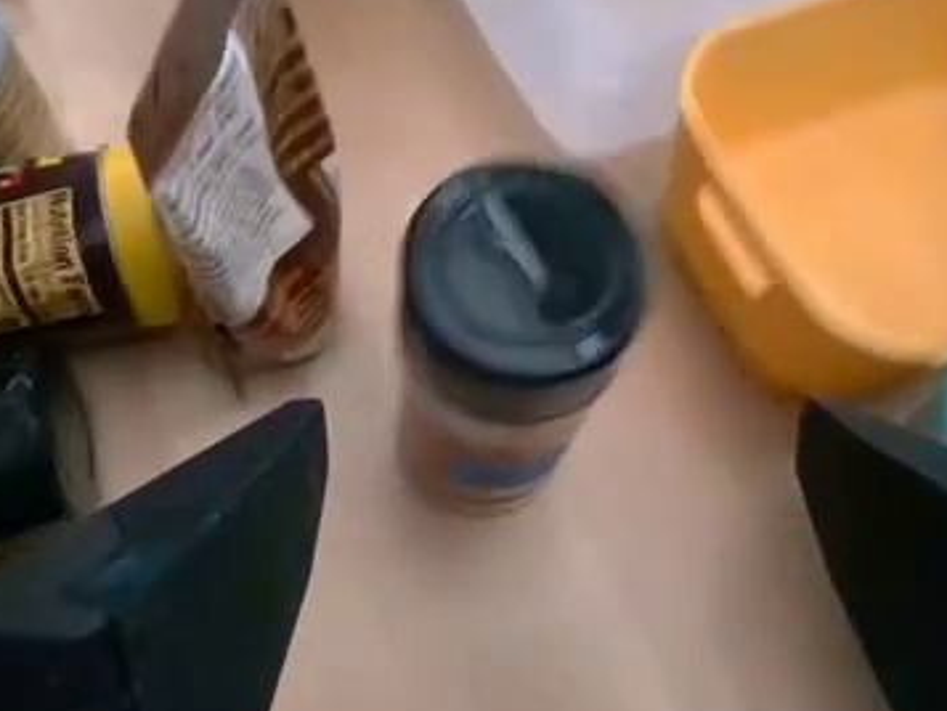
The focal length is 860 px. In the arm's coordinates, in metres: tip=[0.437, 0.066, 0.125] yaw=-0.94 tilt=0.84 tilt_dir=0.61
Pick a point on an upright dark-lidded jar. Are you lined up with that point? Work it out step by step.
Upright dark-lidded jar: at (513, 335)
Where the gripper would land if lowered vertically: (513, 599)
Offset right in the image ≈ -0.006 m
Offset up in the image ≈ 0.026 m
Image right, in the arm's axes = (cos(yaw), sin(yaw)) = (cos(-0.94), sin(-0.94)) = (0.590, -0.808)
Image up, in the arm's axes = (-sin(yaw), cos(yaw)) = (0.808, 0.590)
Move = offset right * image right + offset up * image up = -0.006 * (0.590, -0.808) + 0.026 * (0.808, 0.590) = (0.017, 0.020) m
Goal = tip + move = (0.437, 0.066) + (0.017, 0.020) = (0.454, 0.086) m
Distance to move = sqrt(0.017^2 + 0.020^2) = 0.026 m
Lined up (within 0.02 m)? 0.026 >= 0.02, so no
